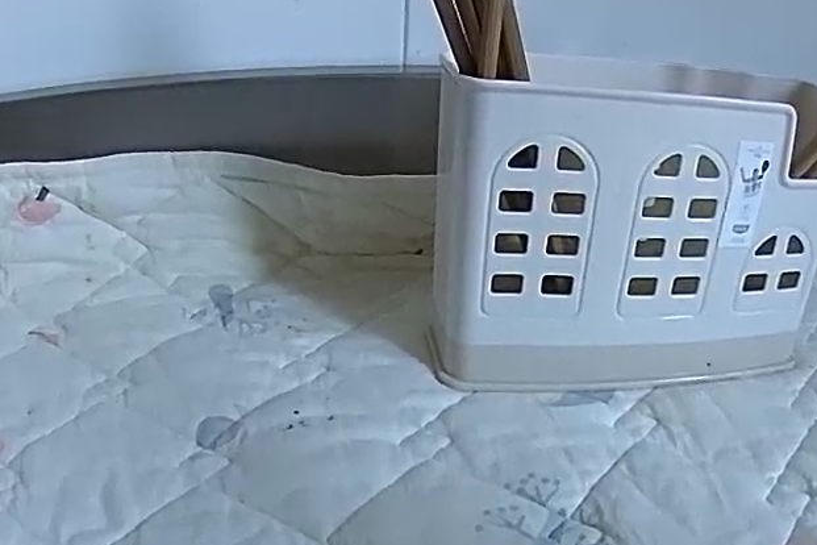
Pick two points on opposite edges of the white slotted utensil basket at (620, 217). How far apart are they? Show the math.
Real span: about 15.4 cm
Edge pixels: (633, 383), (642, 64)
Span in the image = sqrt((642 - 633)^2 + (383 - 64)^2) = 319 px
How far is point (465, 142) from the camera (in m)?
0.313
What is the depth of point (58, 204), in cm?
41.1
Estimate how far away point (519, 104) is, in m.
0.302
